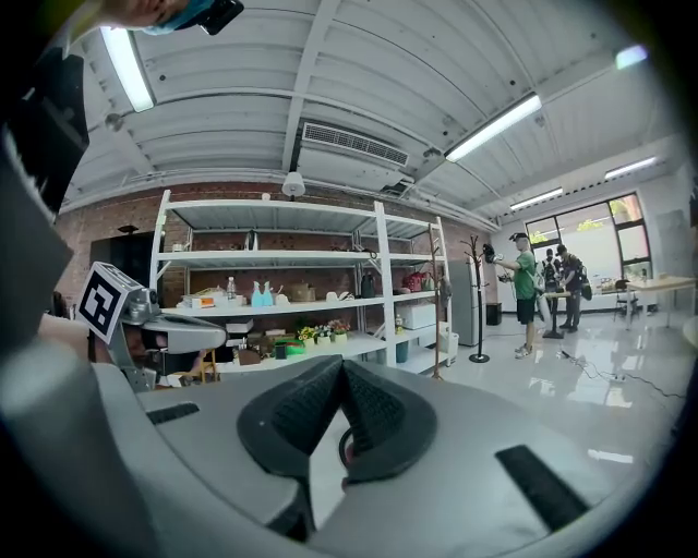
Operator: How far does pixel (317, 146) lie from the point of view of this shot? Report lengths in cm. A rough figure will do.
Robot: 143 cm
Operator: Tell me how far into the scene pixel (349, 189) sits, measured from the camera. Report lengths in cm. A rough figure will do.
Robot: 203 cm
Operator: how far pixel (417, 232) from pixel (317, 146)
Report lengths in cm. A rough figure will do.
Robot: 166 cm
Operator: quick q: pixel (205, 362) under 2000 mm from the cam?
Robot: Yes
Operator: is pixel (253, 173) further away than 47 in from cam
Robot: Yes
